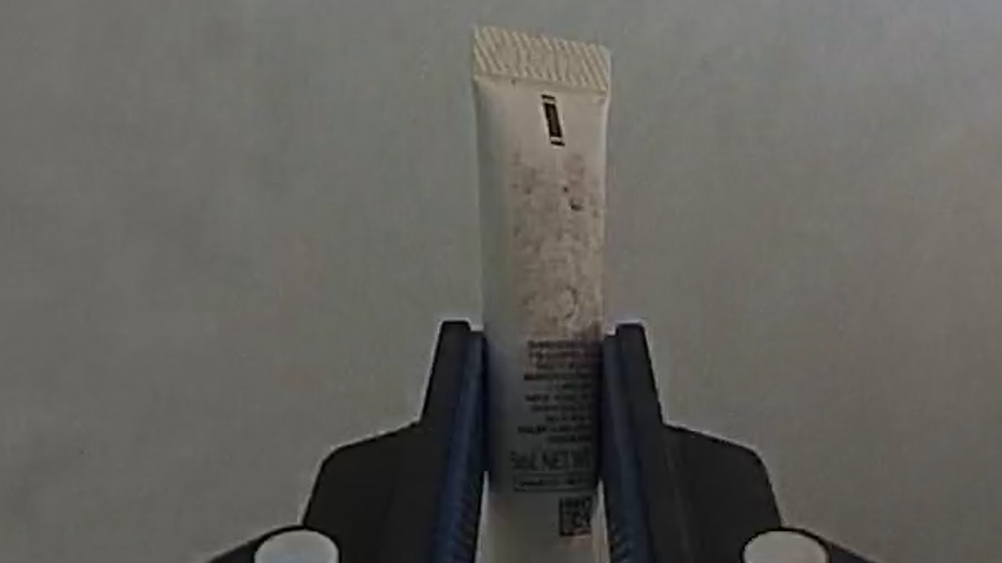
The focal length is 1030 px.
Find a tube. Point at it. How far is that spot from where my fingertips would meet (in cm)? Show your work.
Where the fingertips would meet: at (542, 416), depth ~ 13.1 cm
Tube: at (533, 366), depth ~ 11.0 cm
Ahead = object depth - fingertip depth = 11.0 - 13.1 = -2.1 cm
Right of the fingertips ~ -0.1 cm
Down from the fingertips ~ -1.1 cm
Total distance = sqrt(ahead**2 + right**2 + down**2) = sqrt((-2.1)**2 + (-0.1)**2 + (-1.1)**2) = 2.4 cm
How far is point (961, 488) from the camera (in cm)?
17.7
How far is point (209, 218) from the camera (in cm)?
20.0
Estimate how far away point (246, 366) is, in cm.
18.9
